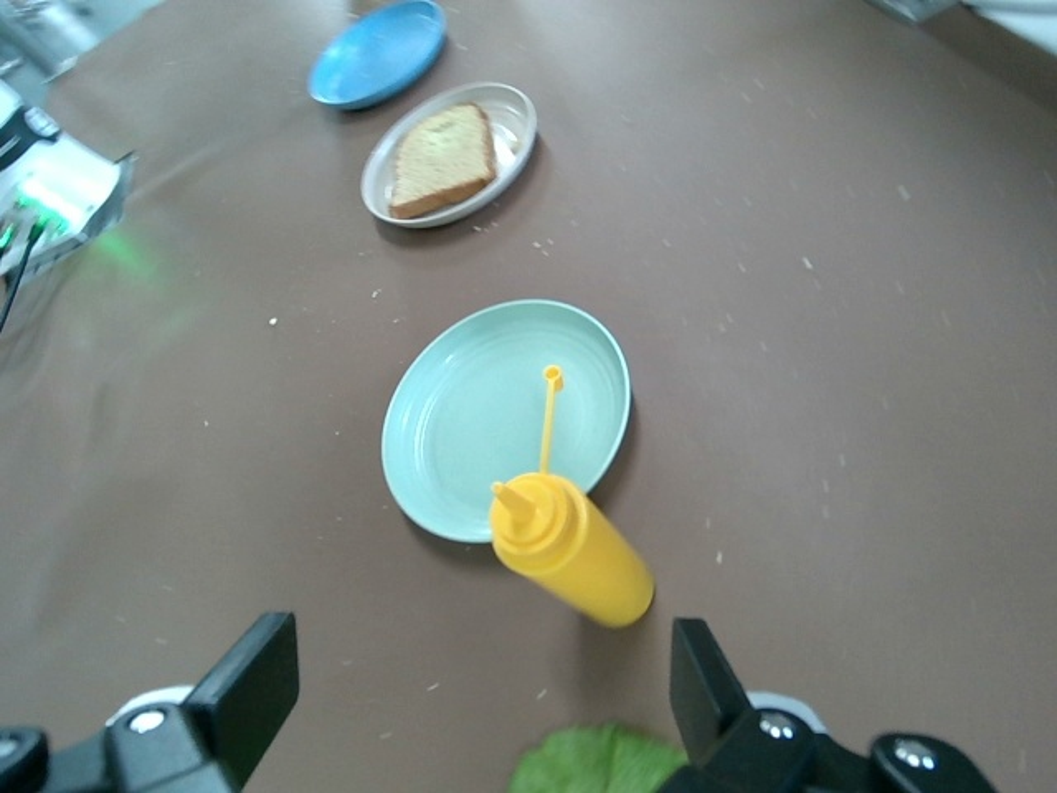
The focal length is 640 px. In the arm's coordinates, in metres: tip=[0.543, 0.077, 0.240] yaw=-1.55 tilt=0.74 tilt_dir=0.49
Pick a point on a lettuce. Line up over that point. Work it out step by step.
Lettuce: at (605, 760)
Spot straight below the gripper: (675, 703)
Offset right in the image ≈ -0.041 m
Offset up in the image ≈ -0.027 m
Image right, in the arm's axes = (cos(yaw), sin(yaw)) = (cos(-1.55), sin(-1.55)) = (0.021, -1.000)
Image up, in the arm's axes = (-sin(yaw), cos(yaw)) = (1.000, 0.021)
Move = offset right × image right + offset up × image up = -0.041 × (0.021, -1.000) + (-0.027) × (1.000, 0.021) = (-0.028, 0.040) m
Target = tip + move = (0.543, 0.077) + (-0.028, 0.040) = (0.515, 0.117) m
Length of the move = √((-0.028)² + 0.040²) = 0.049 m
Lined up already (within 0.02 m)? 0.049 ≥ 0.02, so no
